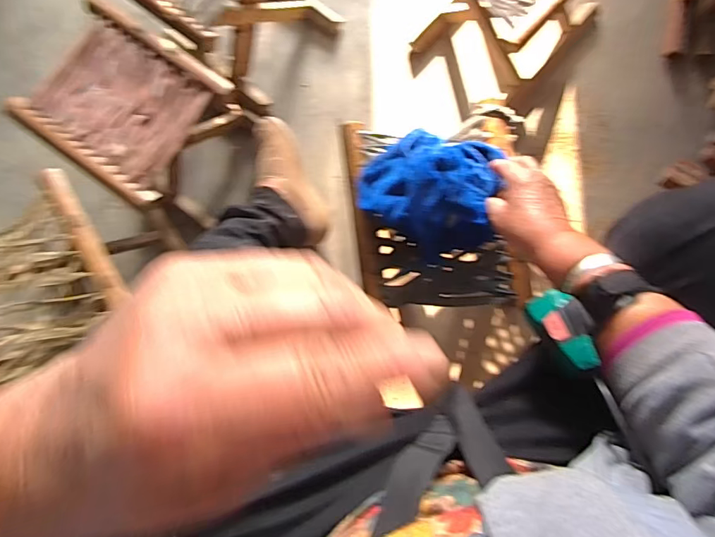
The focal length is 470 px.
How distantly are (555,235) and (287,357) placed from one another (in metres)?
0.349

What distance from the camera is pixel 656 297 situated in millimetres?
368

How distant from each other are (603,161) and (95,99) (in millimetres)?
833

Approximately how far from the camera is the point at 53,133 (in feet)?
2.337

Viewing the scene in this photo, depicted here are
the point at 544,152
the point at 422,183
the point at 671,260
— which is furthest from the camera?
the point at 544,152

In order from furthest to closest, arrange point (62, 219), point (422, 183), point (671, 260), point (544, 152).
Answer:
point (544, 152), point (62, 219), point (422, 183), point (671, 260)

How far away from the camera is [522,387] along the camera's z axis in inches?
16.68

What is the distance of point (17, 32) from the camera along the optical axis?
3.423 feet

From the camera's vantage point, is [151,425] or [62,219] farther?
[62,219]

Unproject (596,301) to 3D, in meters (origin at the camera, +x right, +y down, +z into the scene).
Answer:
(0.201, 0.027, 0.379)

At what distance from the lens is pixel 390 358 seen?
0.473ft

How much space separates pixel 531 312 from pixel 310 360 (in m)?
0.312

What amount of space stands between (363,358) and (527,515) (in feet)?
0.578

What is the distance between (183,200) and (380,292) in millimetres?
491

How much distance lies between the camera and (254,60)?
3.019ft

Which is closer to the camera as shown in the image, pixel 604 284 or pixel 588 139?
pixel 604 284

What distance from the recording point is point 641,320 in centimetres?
35.5

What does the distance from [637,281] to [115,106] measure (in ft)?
2.363

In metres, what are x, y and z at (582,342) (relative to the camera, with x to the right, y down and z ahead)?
(0.184, 0.060, 0.374)

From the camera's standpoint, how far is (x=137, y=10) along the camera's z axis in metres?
0.716

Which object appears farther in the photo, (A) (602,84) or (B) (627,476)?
(A) (602,84)

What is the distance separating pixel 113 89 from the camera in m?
0.719

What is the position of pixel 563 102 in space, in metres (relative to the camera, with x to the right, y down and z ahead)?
(0.378, -0.303, 0.808)
